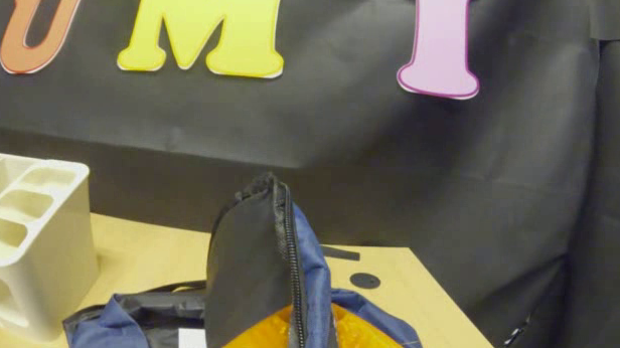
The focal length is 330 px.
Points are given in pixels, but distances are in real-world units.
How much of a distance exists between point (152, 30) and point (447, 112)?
2.047 ft

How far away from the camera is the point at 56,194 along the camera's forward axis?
1.095ft

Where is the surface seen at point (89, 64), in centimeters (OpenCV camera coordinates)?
(-48.7, -28.4, 57.5)

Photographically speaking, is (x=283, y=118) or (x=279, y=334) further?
(x=283, y=118)

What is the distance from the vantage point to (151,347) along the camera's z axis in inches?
12.01

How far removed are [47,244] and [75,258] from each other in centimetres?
9.4

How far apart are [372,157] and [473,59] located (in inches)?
12.05

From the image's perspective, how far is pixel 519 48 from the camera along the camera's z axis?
550mm

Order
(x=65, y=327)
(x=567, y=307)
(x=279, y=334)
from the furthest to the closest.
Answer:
(x=567, y=307) → (x=65, y=327) → (x=279, y=334)

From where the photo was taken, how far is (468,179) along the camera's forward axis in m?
0.62

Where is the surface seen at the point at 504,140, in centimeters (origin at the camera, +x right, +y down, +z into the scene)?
(40.2, -8.4, 59.6)

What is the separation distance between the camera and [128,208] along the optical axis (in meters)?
0.65

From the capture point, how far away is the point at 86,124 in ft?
1.95

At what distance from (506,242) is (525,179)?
0.557 ft

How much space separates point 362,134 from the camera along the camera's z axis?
0.61 metres

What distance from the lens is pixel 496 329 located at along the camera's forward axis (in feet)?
2.30

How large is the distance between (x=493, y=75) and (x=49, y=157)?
1005 mm

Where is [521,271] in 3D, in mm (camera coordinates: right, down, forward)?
(520, 260, 653)

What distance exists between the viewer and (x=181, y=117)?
600 mm

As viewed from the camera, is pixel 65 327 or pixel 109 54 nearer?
pixel 65 327

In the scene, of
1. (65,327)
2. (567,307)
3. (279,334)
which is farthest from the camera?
(567,307)

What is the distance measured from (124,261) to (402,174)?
55.7cm
